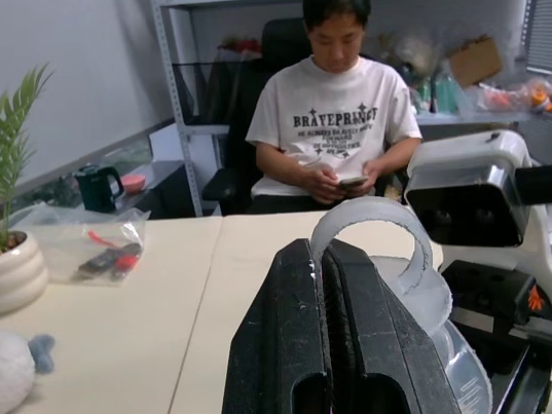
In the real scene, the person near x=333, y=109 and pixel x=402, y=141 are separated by 23cm, point to point.
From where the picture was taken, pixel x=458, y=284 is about 17cm away.
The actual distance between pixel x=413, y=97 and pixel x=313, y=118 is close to 54cm.
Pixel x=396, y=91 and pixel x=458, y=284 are 116cm apart.
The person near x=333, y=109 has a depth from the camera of 122cm.
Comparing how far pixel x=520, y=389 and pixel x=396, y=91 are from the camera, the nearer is pixel x=520, y=389.
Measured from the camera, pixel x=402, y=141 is 125cm away.
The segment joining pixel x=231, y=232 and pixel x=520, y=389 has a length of 54cm.
